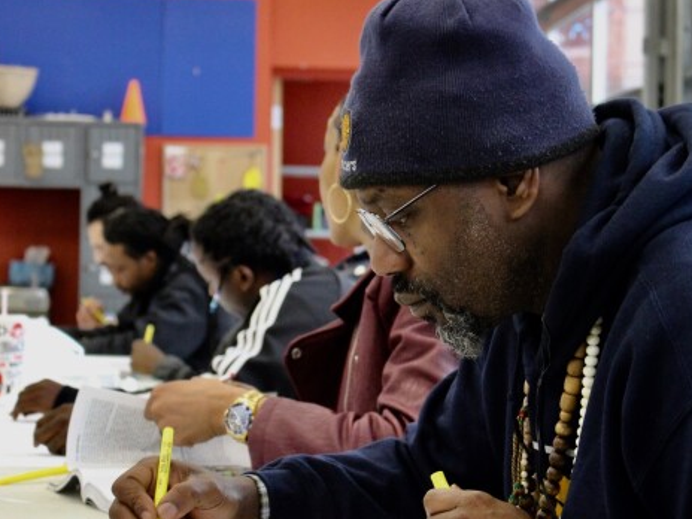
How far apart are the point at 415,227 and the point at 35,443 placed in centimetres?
143

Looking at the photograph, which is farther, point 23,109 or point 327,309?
point 23,109

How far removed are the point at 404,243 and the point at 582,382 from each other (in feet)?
0.88

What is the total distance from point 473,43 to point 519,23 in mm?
75

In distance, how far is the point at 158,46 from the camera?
9.89m

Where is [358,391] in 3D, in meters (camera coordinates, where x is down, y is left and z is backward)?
(0.25, -0.02, -2.71)

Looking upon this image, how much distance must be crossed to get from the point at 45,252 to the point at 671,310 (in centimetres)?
880

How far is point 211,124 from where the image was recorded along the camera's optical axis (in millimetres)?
9899

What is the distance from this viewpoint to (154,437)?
7.99 ft

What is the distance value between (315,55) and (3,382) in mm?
6295

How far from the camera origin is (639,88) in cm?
648

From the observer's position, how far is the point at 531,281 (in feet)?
5.15

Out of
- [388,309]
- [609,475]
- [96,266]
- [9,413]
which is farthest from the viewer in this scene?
[96,266]

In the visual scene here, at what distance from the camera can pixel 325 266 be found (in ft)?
12.7

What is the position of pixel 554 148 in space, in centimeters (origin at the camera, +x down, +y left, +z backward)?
(-12, -22, -150)

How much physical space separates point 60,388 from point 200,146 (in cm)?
686

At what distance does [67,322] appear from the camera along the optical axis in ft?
32.4

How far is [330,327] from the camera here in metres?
2.91

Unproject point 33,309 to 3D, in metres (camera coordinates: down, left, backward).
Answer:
(0.32, 2.00, -9.18)

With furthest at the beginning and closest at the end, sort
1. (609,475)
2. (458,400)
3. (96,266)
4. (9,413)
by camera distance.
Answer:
(96,266), (9,413), (458,400), (609,475)

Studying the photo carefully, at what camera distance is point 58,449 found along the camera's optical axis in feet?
8.91

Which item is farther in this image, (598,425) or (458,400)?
(458,400)

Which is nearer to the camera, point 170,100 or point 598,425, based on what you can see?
point 598,425
